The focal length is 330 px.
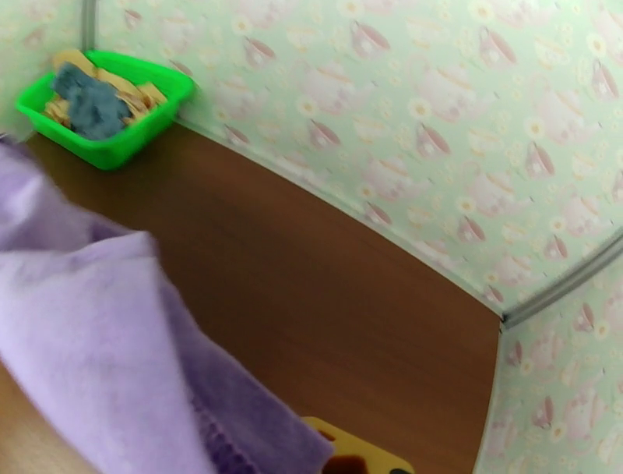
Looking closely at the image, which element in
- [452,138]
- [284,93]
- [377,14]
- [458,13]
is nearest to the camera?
[458,13]

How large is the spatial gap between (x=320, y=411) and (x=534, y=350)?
0.460 meters

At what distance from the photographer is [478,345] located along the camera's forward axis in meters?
0.549

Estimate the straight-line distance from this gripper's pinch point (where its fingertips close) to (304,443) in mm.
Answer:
18

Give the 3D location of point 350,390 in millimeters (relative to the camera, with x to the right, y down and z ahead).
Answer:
(70, 186, 435)

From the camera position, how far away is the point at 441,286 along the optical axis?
1.929 ft

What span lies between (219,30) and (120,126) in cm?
24.6

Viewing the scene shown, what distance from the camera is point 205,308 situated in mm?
430

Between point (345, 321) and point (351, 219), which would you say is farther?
point (351, 219)

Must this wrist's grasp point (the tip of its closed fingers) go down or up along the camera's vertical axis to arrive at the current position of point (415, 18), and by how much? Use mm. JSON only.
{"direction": "up", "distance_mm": 383}

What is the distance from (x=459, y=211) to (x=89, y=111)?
28.72 inches

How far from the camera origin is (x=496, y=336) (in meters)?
0.576

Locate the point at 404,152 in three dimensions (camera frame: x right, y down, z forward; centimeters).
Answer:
(17.5, -17.8, 51.0)

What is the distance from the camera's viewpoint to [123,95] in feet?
1.650

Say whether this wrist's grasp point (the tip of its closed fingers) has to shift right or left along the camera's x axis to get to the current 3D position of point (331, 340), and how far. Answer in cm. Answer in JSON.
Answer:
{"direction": "right", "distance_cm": 4.2}

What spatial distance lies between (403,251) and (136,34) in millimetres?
731

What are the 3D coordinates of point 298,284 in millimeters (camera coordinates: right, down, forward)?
(-3, 40, 494)

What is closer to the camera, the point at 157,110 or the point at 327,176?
the point at 157,110

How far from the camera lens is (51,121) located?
1.394 feet

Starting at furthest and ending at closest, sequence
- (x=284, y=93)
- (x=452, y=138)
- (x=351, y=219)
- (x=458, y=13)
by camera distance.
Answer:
(x=351, y=219) > (x=284, y=93) > (x=452, y=138) > (x=458, y=13)

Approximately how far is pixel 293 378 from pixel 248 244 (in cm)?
21.1

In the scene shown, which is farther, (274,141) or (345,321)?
(274,141)

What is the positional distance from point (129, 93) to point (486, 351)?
2.841ft

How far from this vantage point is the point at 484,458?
0.459 metres

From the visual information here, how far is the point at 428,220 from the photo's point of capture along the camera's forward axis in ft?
1.918

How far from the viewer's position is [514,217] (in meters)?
0.490

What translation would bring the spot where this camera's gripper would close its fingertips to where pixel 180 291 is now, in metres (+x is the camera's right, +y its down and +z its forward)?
(-0.167, -0.003, 0.338)
